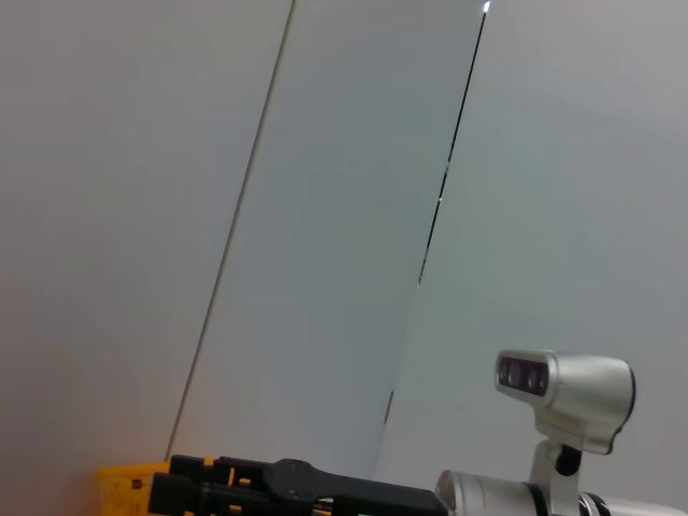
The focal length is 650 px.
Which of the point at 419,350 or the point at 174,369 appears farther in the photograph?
the point at 419,350

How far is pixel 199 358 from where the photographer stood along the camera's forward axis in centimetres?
56.1

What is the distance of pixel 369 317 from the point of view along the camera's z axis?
80.6 centimetres

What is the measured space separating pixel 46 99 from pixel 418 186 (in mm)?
532

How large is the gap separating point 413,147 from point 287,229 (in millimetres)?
263

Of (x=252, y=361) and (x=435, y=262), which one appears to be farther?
(x=435, y=262)

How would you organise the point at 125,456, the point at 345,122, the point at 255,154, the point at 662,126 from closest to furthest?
the point at 125,456, the point at 255,154, the point at 345,122, the point at 662,126

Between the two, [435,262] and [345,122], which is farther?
[435,262]

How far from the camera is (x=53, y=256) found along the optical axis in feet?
1.389

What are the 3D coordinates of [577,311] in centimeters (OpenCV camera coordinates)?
(30.0, 6.3, 82.1)

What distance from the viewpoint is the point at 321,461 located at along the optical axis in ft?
2.518

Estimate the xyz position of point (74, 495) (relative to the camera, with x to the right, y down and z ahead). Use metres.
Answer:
(-0.188, 0.168, 0.473)

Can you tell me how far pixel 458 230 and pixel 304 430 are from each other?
1.144 feet

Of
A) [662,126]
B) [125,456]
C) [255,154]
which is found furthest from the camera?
[662,126]

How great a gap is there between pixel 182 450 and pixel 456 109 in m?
0.586

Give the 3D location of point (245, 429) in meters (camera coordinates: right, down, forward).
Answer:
(-0.088, 0.163, 0.633)

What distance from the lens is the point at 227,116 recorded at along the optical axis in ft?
1.760

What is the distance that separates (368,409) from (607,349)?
30.4cm

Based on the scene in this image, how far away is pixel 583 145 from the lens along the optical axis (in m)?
0.851

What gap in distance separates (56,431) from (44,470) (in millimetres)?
27

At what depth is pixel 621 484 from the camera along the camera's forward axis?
2.541ft

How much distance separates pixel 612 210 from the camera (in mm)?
826

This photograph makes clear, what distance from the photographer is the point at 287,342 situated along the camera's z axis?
666 millimetres
